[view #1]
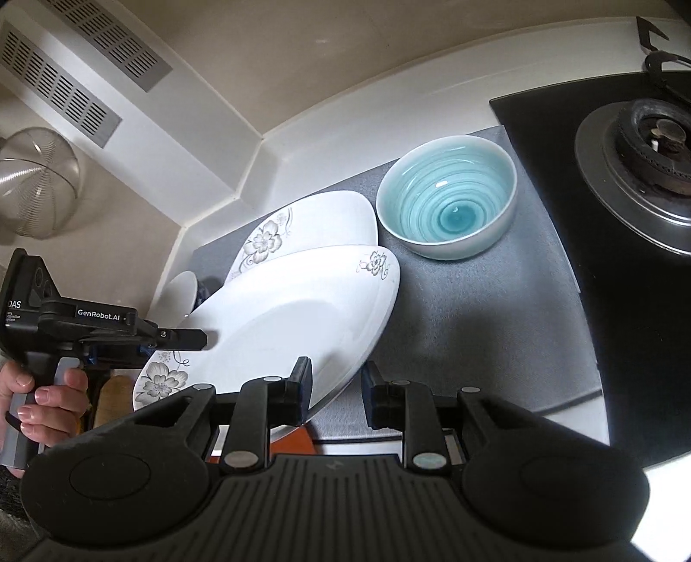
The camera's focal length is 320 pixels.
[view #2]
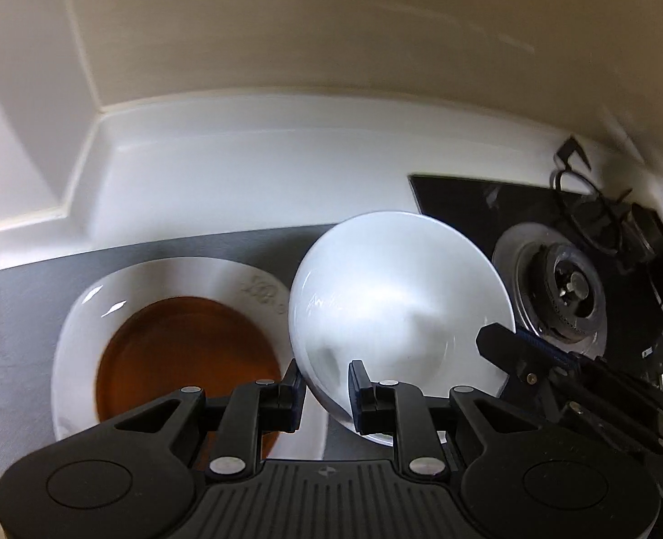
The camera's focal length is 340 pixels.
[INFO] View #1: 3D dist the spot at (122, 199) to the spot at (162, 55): 23.9 cm.
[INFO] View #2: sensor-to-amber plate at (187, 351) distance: 24.2 cm.
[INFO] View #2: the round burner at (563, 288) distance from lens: 31.5 cm.
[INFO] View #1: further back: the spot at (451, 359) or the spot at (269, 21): The spot at (269, 21).
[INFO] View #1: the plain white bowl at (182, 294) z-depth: 37.9 cm.
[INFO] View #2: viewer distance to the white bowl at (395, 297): 17.8 cm.
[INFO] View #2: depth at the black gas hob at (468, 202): 38.8 cm.
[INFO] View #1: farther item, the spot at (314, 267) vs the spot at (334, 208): The spot at (334, 208).
